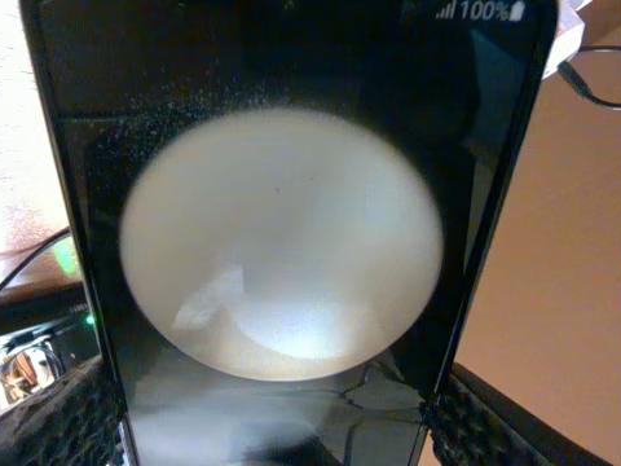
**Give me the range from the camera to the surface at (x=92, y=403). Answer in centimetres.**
approximately 8 centimetres

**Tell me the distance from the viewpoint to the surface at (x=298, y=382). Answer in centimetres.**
approximately 9 centimetres

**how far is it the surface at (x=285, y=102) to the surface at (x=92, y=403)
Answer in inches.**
approximately 3 inches

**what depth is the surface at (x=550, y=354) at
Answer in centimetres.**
approximately 72 centimetres

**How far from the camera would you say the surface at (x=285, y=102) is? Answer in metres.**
approximately 0.06 metres

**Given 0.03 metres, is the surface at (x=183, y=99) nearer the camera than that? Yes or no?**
no

